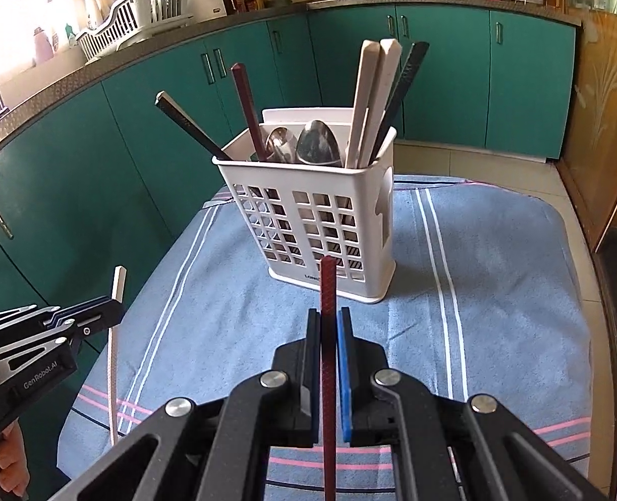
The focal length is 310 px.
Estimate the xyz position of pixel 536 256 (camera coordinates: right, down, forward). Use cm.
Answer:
(25.5, 0.9, 28.2)

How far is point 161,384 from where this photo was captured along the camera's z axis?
0.273m

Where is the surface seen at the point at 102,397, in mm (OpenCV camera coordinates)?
(-236, 167, 266)

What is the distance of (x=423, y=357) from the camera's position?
0.249 metres

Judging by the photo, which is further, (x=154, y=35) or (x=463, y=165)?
(x=463, y=165)

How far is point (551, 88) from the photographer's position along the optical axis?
3.018 feet

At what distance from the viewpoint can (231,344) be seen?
0.977 feet

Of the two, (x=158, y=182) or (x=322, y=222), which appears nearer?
(x=322, y=222)

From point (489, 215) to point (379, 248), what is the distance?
0.595 feet

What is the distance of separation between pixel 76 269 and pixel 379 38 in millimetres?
1407

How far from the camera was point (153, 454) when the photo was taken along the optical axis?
0.057m

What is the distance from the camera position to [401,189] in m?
0.398

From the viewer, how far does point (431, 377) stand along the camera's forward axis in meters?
0.233

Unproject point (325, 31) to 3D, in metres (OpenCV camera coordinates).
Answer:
(0.060, -1.018, 1.188)

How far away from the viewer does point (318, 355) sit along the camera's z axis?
97 millimetres

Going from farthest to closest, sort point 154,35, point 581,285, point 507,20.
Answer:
point 507,20 > point 581,285 > point 154,35

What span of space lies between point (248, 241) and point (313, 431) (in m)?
0.343

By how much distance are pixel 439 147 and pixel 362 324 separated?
141.0cm

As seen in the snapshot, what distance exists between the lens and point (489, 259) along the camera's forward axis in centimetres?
29.6

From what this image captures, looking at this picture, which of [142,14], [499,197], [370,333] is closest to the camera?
[370,333]

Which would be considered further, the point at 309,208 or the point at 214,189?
the point at 214,189

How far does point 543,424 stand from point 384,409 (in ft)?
0.724

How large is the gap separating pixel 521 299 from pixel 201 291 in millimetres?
354
